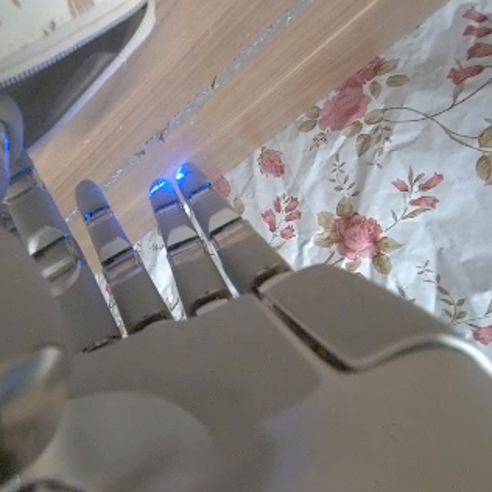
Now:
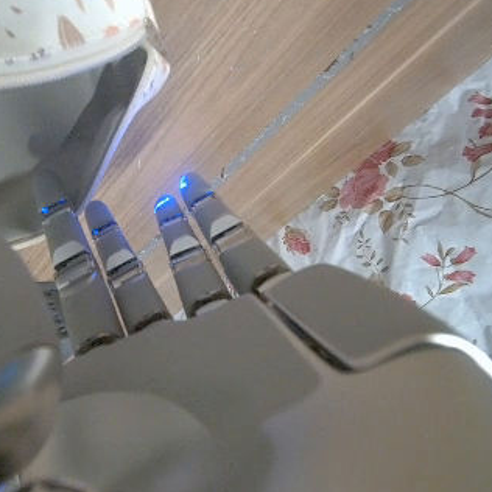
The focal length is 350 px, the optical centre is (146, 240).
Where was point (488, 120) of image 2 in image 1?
[478, 40]
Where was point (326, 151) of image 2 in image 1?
[317, 64]
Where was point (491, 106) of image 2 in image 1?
[483, 24]
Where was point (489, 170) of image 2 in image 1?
[471, 95]
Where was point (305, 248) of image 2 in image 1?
[280, 170]
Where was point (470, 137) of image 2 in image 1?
[458, 58]
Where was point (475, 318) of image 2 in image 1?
[431, 241]
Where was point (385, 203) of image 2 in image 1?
[364, 125]
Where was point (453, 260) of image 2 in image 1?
[421, 186]
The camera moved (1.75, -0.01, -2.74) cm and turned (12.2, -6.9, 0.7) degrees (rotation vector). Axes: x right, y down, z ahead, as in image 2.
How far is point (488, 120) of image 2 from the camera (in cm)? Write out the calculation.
In image 1: (478, 40)
Lens distortion: small, but non-square pixels can throw off triangulation
Depth by eye ≈ 39.7 cm
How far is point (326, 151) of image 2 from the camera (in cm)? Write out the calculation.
In image 1: (317, 64)
Lens distortion: small, but non-square pixels can throw off triangulation
Depth by eye ≈ 38.9 cm
